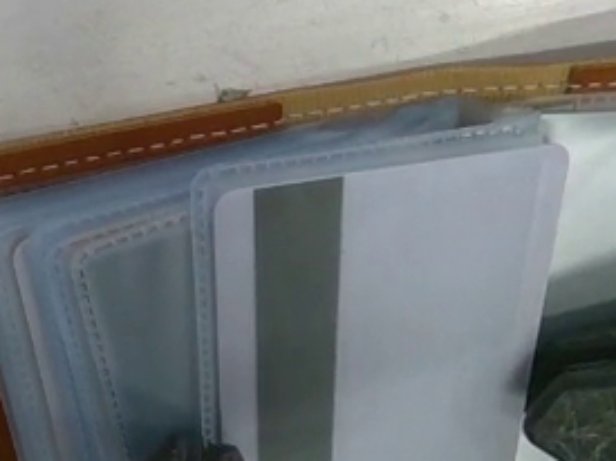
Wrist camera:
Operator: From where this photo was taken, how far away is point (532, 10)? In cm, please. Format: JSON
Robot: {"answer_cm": 15.1}
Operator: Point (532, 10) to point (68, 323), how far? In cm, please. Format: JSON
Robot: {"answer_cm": 8.2}
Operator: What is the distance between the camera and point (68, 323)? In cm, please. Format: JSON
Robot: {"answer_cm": 13.3}
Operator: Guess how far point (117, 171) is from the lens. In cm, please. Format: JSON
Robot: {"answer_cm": 13.5}
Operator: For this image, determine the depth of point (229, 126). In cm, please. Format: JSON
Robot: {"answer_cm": 13.9}
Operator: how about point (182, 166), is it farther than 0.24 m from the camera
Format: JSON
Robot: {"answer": false}
